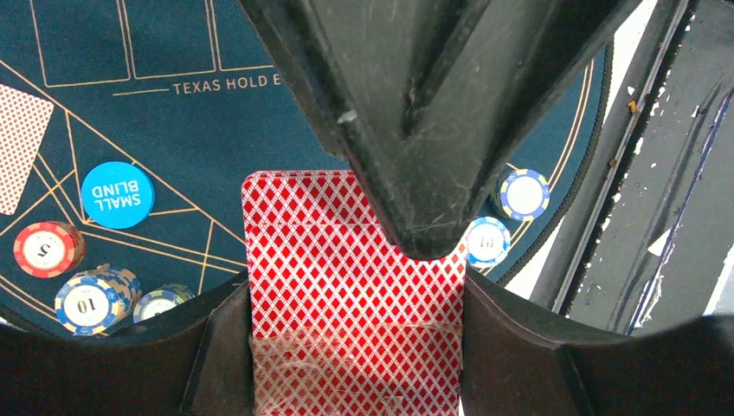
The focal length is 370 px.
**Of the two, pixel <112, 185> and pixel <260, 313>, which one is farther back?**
pixel <112, 185>

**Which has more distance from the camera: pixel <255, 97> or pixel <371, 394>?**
pixel <255, 97>

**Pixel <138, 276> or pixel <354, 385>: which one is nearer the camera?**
pixel <354, 385>

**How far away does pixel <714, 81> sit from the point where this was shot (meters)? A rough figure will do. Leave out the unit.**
0.32

